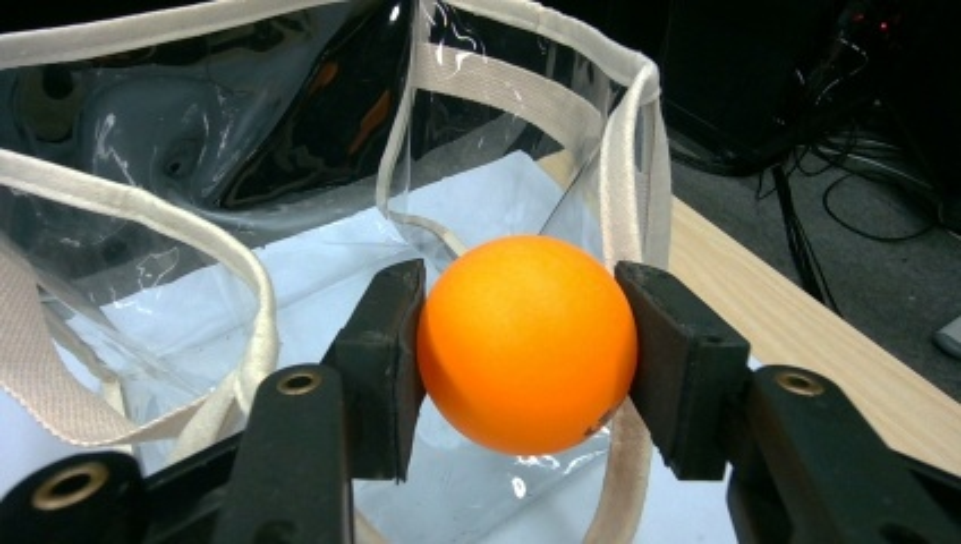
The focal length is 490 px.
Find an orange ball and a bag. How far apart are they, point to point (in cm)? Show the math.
Orange ball: pixel (524, 329), depth: about 8.0 cm
Bag: pixel (259, 148), depth: about 26.0 cm
Gap across the image: about 14.5 cm
Depth gap = 26.0 - 8.0 = 18.0 cm
Straight-line distance = sqrt(gap across the image^2 + depth gap^2) = sqrt(14.5^2 + 18.0^2) = 23.1 cm
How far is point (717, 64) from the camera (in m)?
1.303
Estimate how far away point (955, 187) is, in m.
1.216
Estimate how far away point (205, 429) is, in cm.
9.1
